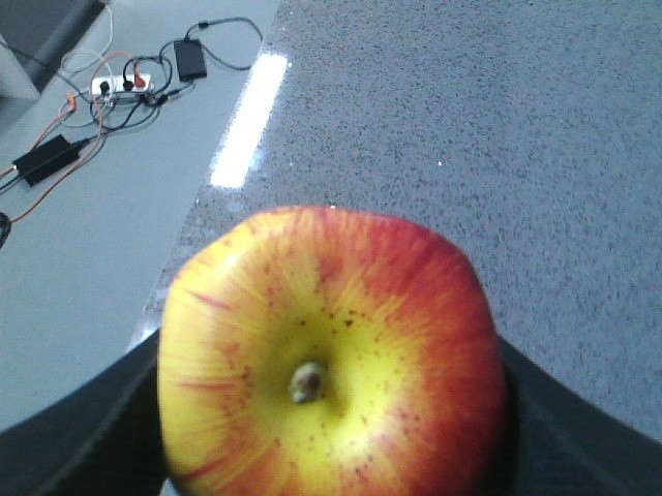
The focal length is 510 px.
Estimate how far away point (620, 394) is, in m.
0.350
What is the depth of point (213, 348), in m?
0.085
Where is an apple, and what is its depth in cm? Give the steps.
Location: (329, 361)
Opposite edges: (159, 350), (498, 350)
Span in the image = 498 - 159 = 339 px
Real span ≈ 5.9 cm
Depth = focal length * real span / span in the image = 510 * 5.9 / 339 = 8.9 cm
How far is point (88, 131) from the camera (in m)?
1.763
